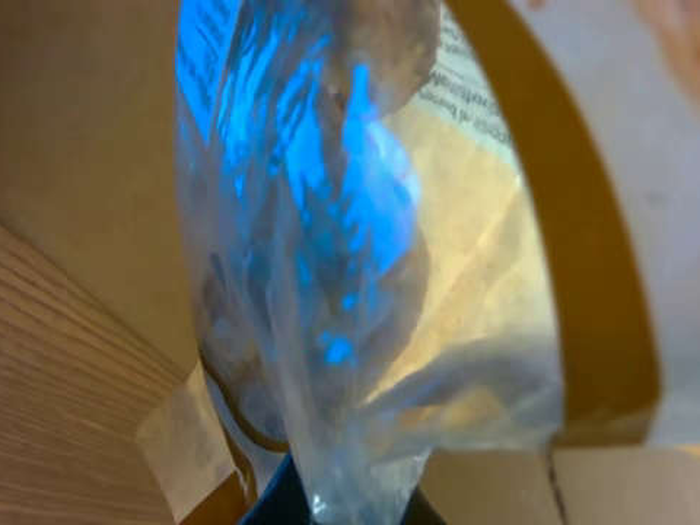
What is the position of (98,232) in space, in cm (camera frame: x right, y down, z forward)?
(-15.0, -1.8, 27.7)

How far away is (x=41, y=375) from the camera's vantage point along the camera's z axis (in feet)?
0.820

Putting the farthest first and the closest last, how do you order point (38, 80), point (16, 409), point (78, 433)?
point (78, 433)
point (16, 409)
point (38, 80)

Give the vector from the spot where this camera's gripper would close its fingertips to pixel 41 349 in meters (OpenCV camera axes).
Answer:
(-0.166, 0.013, 0.157)

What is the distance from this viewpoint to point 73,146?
9.13 inches

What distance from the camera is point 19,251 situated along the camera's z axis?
9.64 inches

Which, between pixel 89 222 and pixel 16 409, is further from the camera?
pixel 89 222

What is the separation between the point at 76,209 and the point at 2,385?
98mm

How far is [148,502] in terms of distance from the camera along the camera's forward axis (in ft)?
1.103

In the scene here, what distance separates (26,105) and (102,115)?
0.031 metres

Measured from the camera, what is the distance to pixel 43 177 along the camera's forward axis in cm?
24.0

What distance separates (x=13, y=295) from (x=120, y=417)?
0.120 m

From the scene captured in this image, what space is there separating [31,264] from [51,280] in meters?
0.017

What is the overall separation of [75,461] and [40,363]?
6.3 cm

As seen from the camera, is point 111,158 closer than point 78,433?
Yes

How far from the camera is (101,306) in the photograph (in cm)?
31.3

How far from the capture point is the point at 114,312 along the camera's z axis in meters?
0.325

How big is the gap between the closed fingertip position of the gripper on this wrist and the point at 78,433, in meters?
0.247

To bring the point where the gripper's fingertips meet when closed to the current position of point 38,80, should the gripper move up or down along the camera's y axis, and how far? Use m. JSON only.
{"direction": "up", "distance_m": 0.114}

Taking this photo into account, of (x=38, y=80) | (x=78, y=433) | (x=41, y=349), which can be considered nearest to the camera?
(x=38, y=80)

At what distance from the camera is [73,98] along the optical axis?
21.3 centimetres

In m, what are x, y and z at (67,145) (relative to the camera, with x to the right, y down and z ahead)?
(-0.140, -0.058, 0.230)

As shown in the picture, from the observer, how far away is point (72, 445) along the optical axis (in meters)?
0.266

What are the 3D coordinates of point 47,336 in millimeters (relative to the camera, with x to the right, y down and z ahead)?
(-168, 41, 259)
